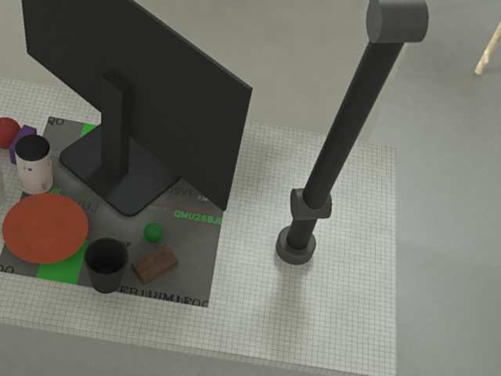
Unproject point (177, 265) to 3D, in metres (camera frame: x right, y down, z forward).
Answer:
(-0.143, 0.153, 1.605)

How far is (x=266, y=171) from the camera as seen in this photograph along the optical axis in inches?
69.96

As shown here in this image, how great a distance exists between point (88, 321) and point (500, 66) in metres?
2.209

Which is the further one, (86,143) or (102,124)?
(86,143)

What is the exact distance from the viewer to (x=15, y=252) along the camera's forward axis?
1.558m

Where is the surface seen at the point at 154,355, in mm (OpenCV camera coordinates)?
(-267, 465, 2281)

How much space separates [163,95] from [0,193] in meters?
0.410

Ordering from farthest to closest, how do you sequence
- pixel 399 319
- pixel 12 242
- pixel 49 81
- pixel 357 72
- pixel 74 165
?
1. pixel 399 319
2. pixel 49 81
3. pixel 74 165
4. pixel 12 242
5. pixel 357 72

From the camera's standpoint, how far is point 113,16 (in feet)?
4.609

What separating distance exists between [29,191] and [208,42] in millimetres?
644

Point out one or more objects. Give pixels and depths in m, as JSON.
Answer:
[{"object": "block", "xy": [154, 265], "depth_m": 1.575}, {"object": "cup", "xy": [106, 262], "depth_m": 1.567}]

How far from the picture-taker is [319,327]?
1.577 meters

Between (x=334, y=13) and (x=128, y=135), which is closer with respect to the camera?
(x=128, y=135)

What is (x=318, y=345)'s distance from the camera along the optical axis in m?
1.555

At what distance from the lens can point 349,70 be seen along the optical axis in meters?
2.073

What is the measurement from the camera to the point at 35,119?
176.9 centimetres

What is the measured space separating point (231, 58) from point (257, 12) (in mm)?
170

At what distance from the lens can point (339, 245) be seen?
1693 mm
